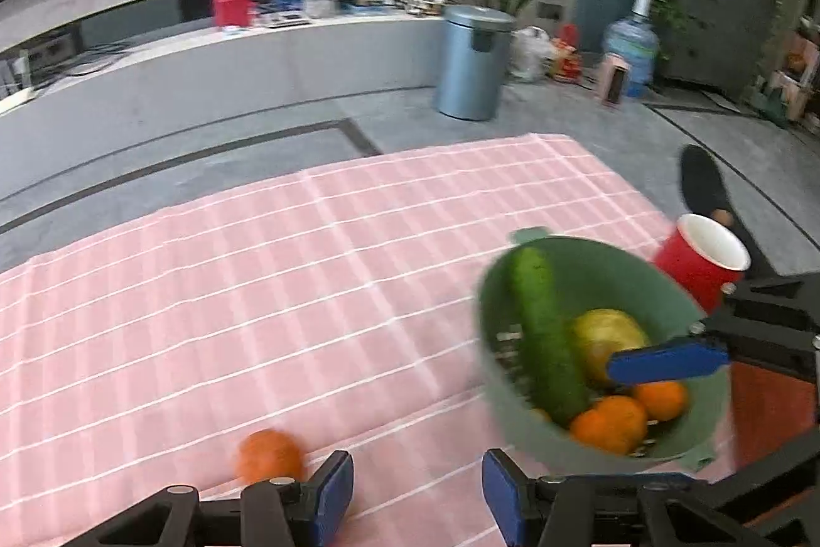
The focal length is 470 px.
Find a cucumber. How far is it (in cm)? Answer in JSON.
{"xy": [559, 390], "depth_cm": 31.4}
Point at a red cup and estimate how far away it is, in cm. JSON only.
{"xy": [702, 254], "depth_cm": 35.9}
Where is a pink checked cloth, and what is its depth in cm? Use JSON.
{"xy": [105, 373], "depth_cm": 33.1}
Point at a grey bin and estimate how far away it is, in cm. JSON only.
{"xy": [478, 36], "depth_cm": 126.6}
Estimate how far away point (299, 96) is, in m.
1.491
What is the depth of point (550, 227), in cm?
50.0
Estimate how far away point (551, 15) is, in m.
1.891
